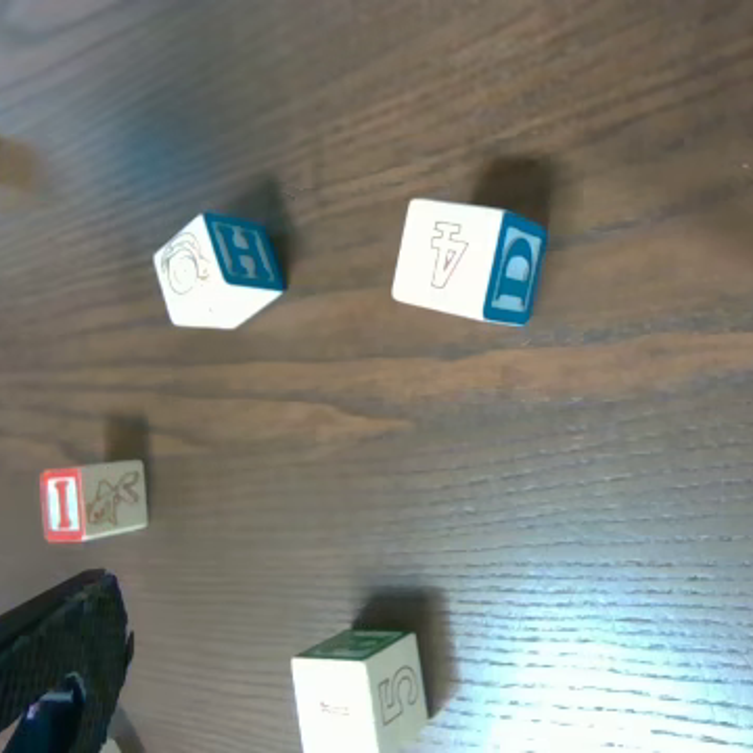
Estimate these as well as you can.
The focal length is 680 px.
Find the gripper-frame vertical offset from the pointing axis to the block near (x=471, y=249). Up 2.6 cm
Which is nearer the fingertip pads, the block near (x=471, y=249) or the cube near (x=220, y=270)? The block
